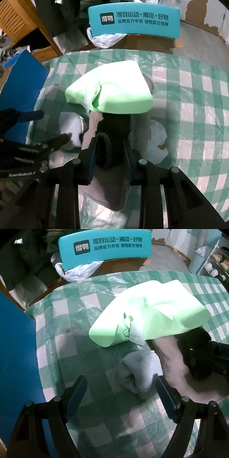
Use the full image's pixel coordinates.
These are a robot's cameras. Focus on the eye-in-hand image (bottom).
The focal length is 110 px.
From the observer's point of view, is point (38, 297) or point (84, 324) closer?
point (84, 324)

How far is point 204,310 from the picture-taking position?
0.363 ft

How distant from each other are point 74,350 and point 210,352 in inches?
7.01

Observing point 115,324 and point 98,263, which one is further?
point 98,263

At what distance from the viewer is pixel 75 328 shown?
158 millimetres

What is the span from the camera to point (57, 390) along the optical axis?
5.09 inches

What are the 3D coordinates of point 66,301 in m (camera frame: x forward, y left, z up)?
(0.168, 0.086, 0.076)

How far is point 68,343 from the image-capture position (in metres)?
0.149

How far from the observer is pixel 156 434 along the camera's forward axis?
0.116 m

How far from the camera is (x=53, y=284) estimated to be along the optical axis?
0.536m

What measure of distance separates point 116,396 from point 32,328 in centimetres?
18.5

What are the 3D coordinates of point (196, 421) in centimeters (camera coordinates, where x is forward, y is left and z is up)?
(11.5, -15.0, -14.3)

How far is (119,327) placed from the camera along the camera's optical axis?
14.8 cm

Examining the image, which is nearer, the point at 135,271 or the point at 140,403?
the point at 140,403

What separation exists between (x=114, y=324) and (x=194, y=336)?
0.112 meters

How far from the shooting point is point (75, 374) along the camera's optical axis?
0.136m

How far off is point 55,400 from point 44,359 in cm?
10.3

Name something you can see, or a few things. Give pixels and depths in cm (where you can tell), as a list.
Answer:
- white plastic bag [75,271]: 29.2 cm
- checked tablecloth [72,327]: 15.7 cm
- black sock [195,352]: 10.7 cm
- folded light green towel [149,315]
- cloth [172,363]: 12.4 cm
- rolled grey sock [137,369]: 11.2 cm
